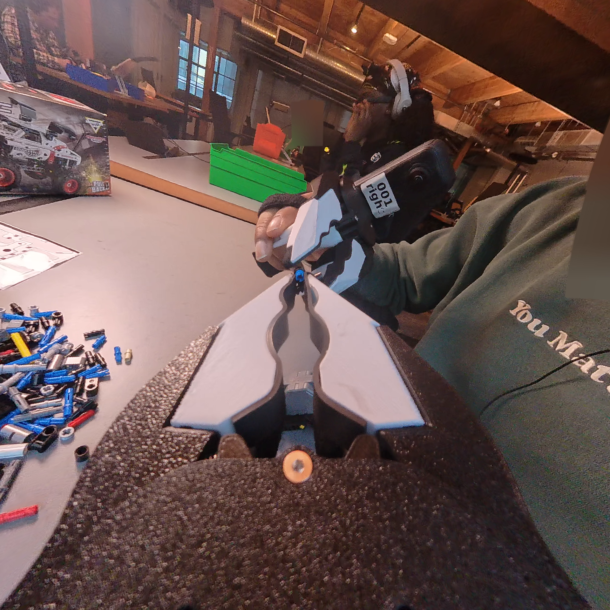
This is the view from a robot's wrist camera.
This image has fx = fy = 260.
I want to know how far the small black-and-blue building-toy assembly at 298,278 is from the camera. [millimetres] I'd estimate 138 mm.
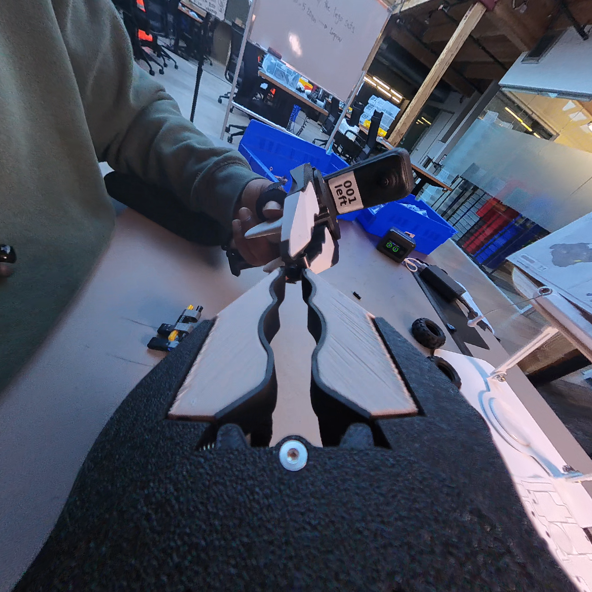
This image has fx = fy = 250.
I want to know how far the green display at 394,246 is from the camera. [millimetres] I'd estimate 608 mm.
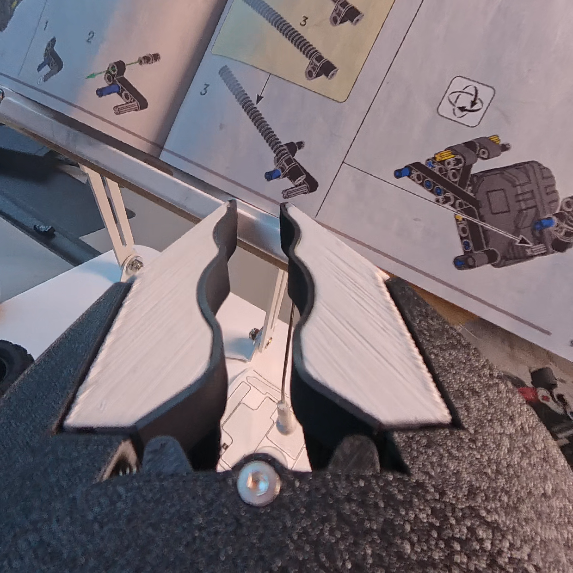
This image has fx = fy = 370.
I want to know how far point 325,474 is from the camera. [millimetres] I'd estimate 57 mm.
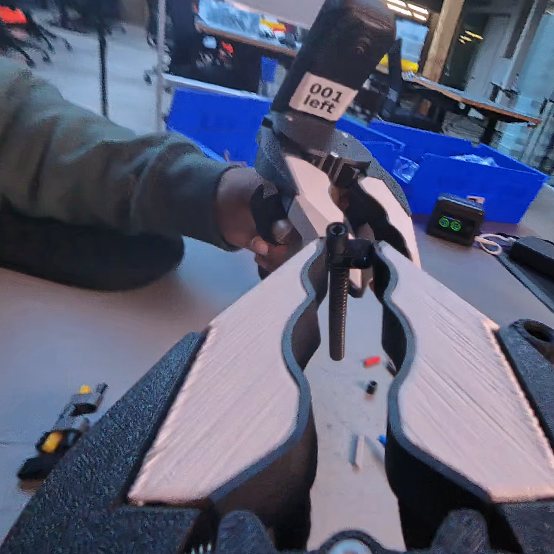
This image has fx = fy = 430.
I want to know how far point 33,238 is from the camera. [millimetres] I'd estimate 397 mm.
